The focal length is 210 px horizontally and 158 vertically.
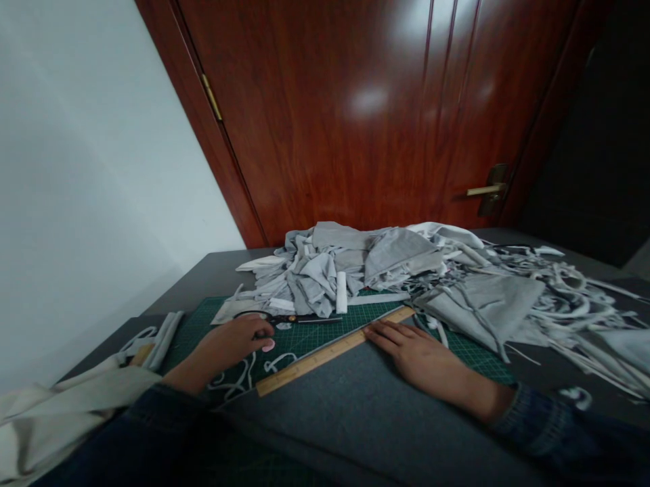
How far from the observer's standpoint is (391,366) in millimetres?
329

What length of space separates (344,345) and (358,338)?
0.101 feet

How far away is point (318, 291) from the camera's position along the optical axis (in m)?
0.47

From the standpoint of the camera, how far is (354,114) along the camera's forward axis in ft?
2.04

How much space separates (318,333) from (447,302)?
0.25 metres

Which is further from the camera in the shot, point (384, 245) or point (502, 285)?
point (384, 245)

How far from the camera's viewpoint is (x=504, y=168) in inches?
27.53

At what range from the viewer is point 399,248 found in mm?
521

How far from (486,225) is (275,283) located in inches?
32.28

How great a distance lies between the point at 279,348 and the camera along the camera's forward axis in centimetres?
38.5

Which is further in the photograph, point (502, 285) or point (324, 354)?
point (502, 285)

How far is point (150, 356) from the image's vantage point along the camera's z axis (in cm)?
37.8

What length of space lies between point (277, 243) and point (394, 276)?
51.8 centimetres

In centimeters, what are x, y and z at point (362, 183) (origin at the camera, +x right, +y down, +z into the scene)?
(12.4, -27.2, 73.0)

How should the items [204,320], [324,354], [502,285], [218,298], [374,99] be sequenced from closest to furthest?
[324,354], [502,285], [204,320], [218,298], [374,99]

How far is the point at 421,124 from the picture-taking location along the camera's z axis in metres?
0.64

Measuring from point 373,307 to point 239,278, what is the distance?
0.40 metres

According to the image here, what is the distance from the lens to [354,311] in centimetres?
45.3

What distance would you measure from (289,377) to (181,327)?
10.96 inches

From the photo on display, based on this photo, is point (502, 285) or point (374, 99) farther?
point (374, 99)

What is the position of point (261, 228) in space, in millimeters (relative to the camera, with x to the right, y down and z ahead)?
(-243, -73, 813)

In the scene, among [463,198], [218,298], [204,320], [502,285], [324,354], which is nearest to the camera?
[324,354]

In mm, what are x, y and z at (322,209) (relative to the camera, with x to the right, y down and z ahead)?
(-11, -163, 778)
